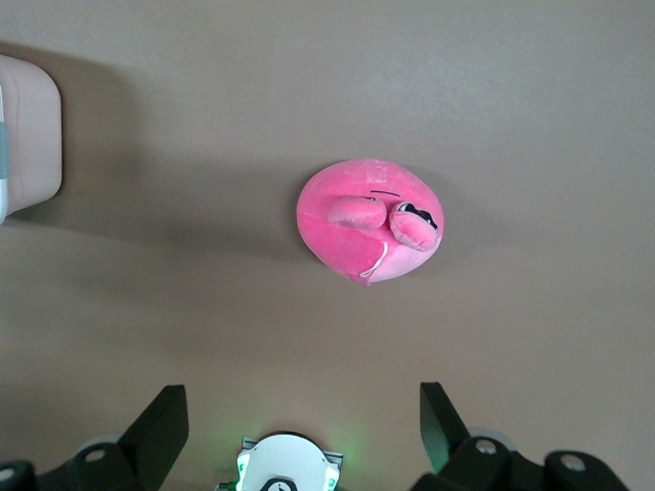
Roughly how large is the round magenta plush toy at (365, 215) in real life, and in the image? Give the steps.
True size ~ 16.8 cm
Endpoints: (321, 171), (417, 266)
Size in pixels = sqrt((417 - 321)**2 + (266 - 171)**2) = 135 px
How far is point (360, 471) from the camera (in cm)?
72.2
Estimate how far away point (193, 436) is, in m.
0.727
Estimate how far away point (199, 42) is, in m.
0.523
